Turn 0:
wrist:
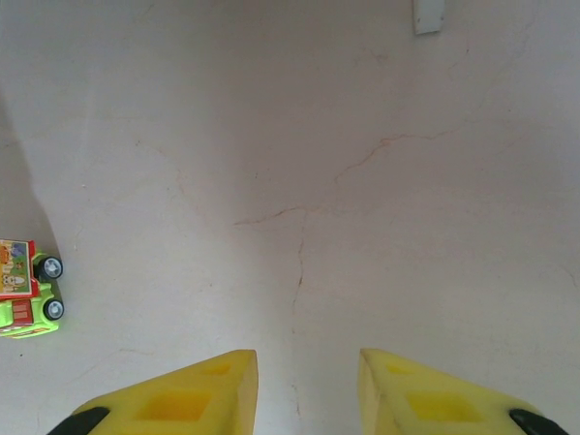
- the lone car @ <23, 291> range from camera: 19.1 cm
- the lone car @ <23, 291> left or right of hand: left
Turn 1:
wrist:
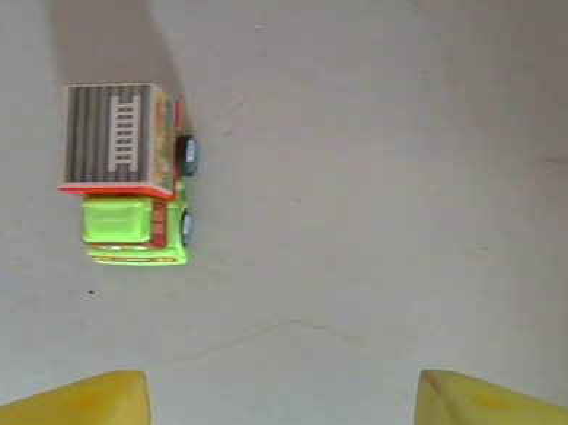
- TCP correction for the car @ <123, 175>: left: 4.2 cm, up: 1.0 cm
